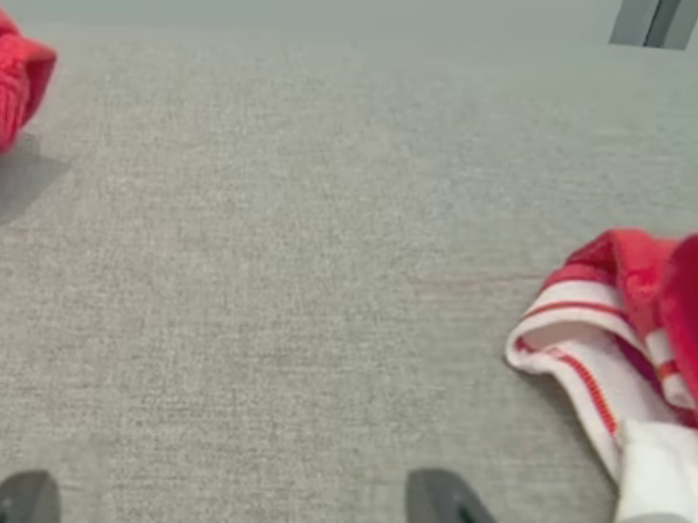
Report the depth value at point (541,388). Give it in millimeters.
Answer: 196
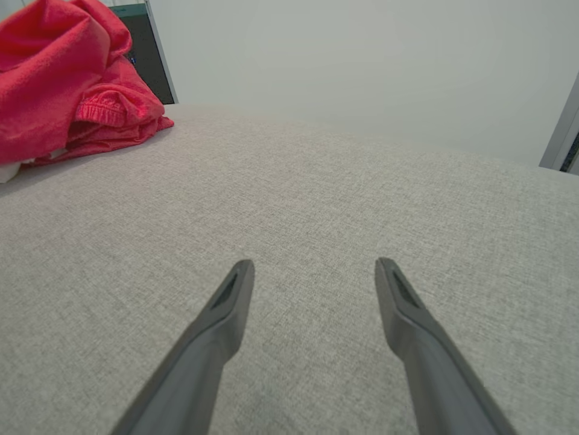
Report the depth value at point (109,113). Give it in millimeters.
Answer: 291
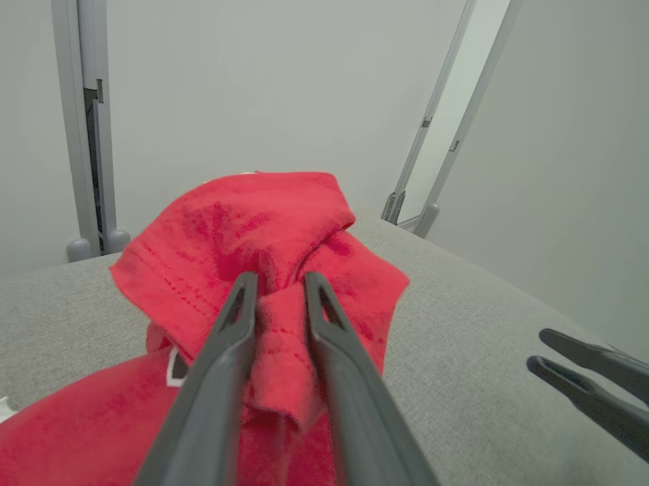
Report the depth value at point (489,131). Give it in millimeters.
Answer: 955
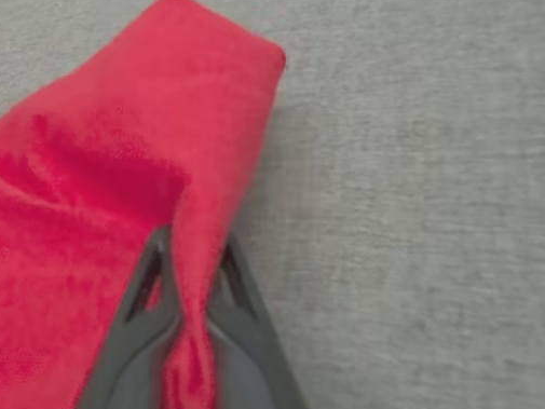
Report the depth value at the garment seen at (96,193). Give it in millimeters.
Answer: 113
